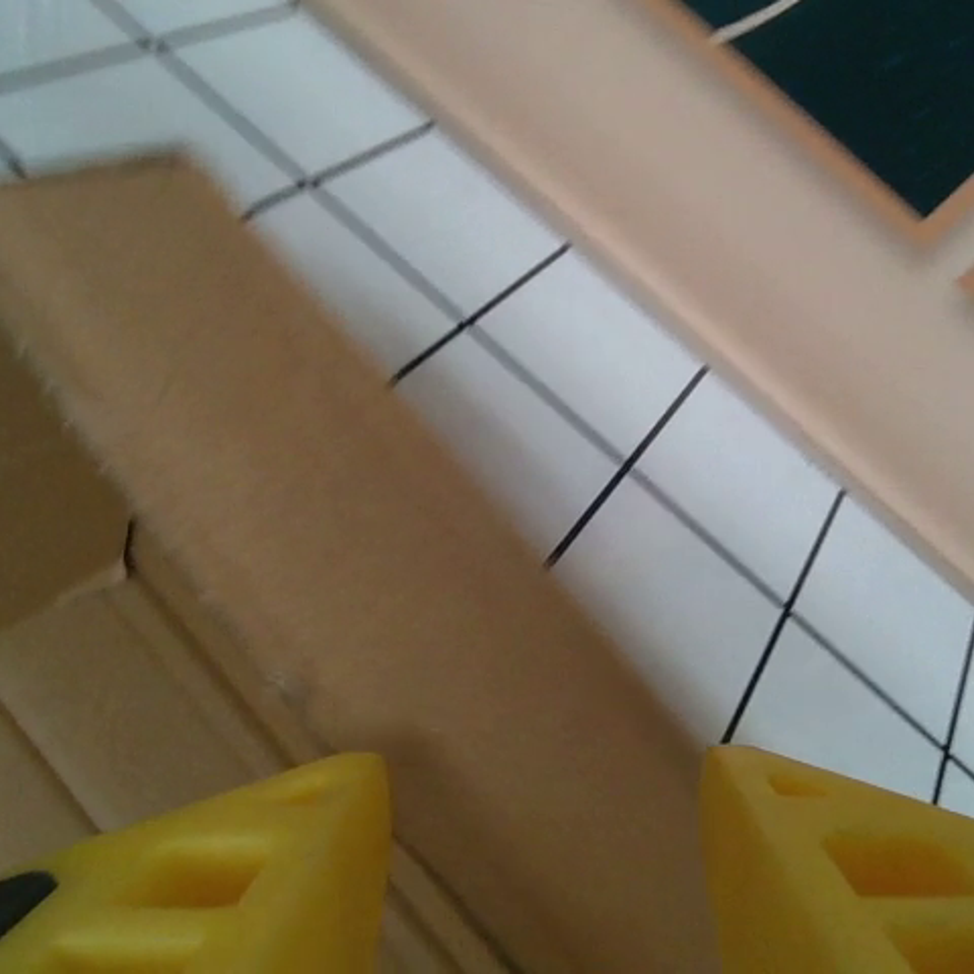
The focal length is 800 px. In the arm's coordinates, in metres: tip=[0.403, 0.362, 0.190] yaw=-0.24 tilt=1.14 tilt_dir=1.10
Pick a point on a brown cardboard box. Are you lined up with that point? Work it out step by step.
Brown cardboard box: at (102, 354)
Spot straight below the gripper: (494, 821)
Error right in the image ~ -0.061 m
Error up in the image ~ 0.053 m
Image right, in the arm's axes = (cos(yaw), sin(yaw)) = (cos(-0.24), sin(-0.24)) = (0.971, -0.238)
Image up, in the arm's axes = (-sin(yaw), cos(yaw)) = (0.238, 0.971)
Move = error right * image right + error up * image up = -0.061 * (0.971, -0.238) + 0.053 * (0.238, 0.971) = (-0.047, 0.066) m
Goal = tip + move = (0.403, 0.362) + (-0.047, 0.066) = (0.356, 0.428) m
Distance to move = sqrt((-0.047)**2 + 0.066**2) = 0.081 m
Lined up (within 0.02 m)? 0.081 >= 0.02, so no
